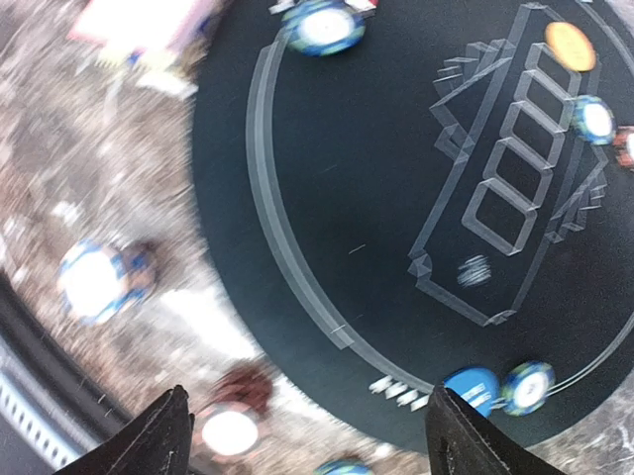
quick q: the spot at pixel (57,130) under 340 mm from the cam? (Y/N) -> Y
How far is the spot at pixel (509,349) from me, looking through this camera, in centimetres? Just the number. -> 20.1
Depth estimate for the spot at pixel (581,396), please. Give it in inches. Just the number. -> 7.9
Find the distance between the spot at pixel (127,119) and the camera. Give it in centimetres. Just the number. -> 20.4
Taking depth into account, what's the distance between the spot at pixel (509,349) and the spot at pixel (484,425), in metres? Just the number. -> 0.170
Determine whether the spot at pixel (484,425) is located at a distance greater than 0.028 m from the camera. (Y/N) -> Y
